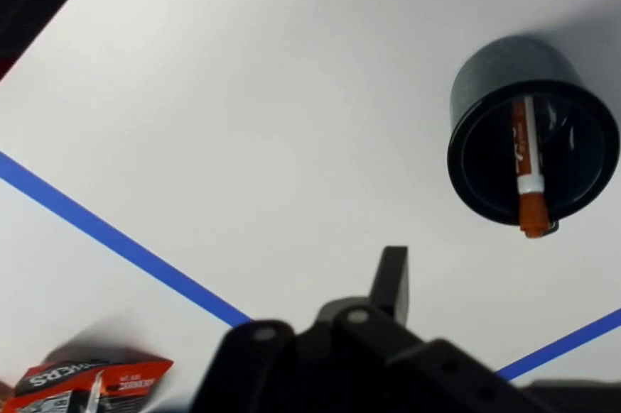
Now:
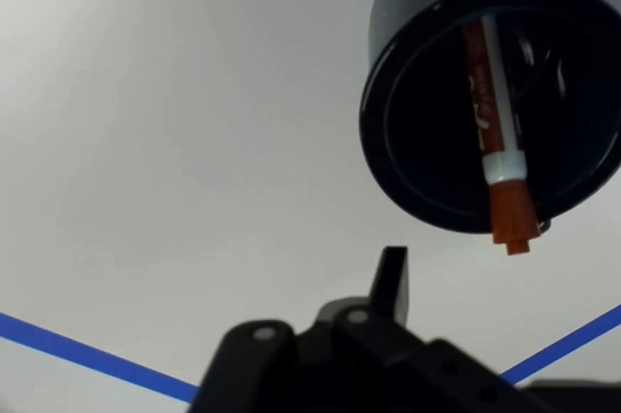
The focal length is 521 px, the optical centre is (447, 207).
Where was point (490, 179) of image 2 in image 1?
[521, 191]
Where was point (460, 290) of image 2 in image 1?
[490, 283]
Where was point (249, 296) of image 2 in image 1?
[337, 270]
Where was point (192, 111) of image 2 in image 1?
[329, 134]
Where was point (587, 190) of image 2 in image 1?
[582, 204]
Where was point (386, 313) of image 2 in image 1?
on the gripper
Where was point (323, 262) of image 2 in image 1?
hidden
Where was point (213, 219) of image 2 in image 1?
[325, 209]
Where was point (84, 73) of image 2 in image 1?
[269, 105]
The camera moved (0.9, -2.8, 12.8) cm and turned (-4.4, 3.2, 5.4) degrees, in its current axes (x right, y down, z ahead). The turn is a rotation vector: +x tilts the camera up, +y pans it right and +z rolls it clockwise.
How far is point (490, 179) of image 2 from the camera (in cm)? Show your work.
Match in image 1: (521, 191)
Lens distortion: small
With the camera's turn undone = (521, 191) rotated by (4.4, -3.2, -5.4) degrees = (488, 146)
Parallax in y = 146 - 179 = -33 px
Pixels from centre = 146 - 207 = -61 px
Depth = (focal length * move down - pixels from centre * move ahead) / parallax = (521 * (-2.8) - (-61) * 12.8) / (-33) = (-1458.8 - (-780.8)) / (-33) = -678 / (-33) = 20.5 cm
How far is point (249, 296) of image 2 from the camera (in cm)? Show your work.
Match in image 1: (337, 270)
Lens distortion: small
With the camera's turn undone = (337, 270) rotated by (4.4, -3.2, -5.4) degrees = (312, 242)
Parallax in x = 312 - 249 = 63 px
Pixels from centre = 312 - 447 = -135 px
Depth = (focal length * move right - pixels from centre * move ahead) / parallax = (521 * 0.9 - (-135) * 12.8) / 63 = (468.9 - (-1728)) / 63 = 2196.9 / 63 = 34.9 cm
